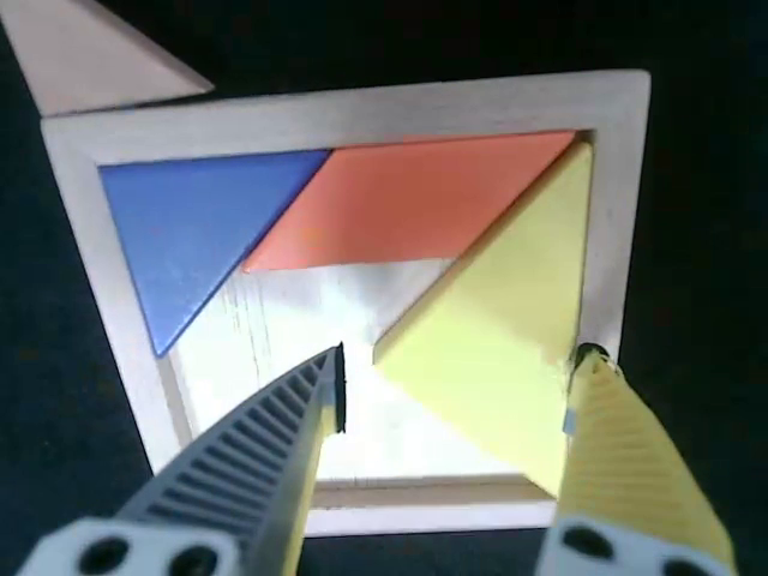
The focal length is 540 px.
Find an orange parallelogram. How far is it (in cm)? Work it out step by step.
Pixel: (420, 203)
Opposite edges: (405, 143), (414, 259)
Apparent size = √((414 - 405)² + (259 - 143)²) = 116 px
True size ≈ 2.6 cm
Depth = focal length × true size / apparent size = 540 × 2.6 / 116 = 12.1 cm
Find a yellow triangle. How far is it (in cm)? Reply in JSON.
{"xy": [504, 324], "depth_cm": 12.9}
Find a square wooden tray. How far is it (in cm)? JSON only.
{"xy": [347, 114], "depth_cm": 10.3}
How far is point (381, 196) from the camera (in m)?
0.115
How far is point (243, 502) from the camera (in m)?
0.083
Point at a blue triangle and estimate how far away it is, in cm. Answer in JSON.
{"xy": [191, 227], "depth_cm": 11.7}
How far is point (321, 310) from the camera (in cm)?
12.9
